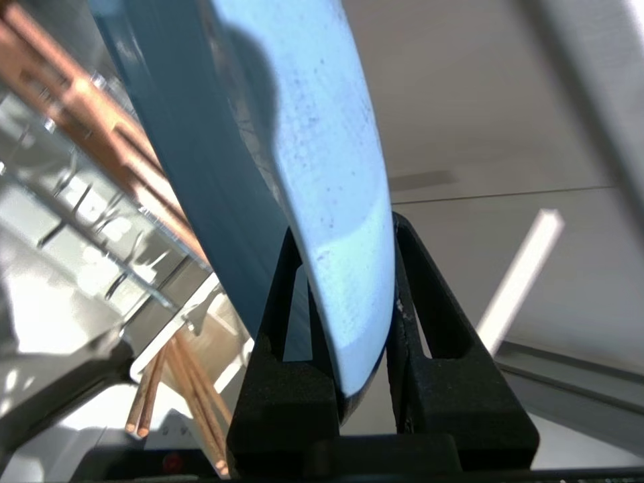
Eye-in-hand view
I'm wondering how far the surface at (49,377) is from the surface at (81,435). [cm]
27.3 cm
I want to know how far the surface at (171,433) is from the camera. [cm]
67.2 cm
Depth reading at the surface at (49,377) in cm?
83.5 cm
